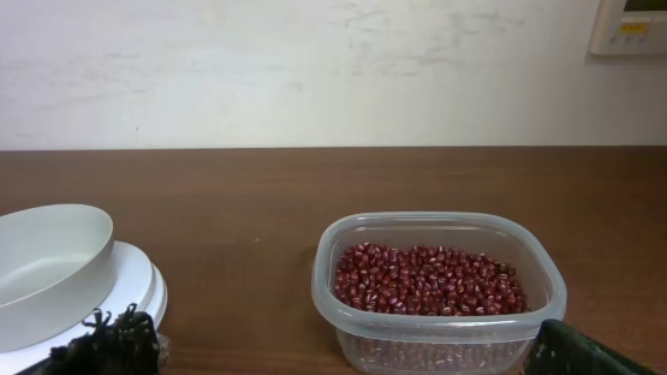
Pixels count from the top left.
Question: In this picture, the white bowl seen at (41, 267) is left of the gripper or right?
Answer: left

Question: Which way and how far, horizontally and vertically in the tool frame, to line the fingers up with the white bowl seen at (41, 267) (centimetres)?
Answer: 25.4 left, then 11.6 down

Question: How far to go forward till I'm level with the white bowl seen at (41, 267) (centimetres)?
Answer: 19.0

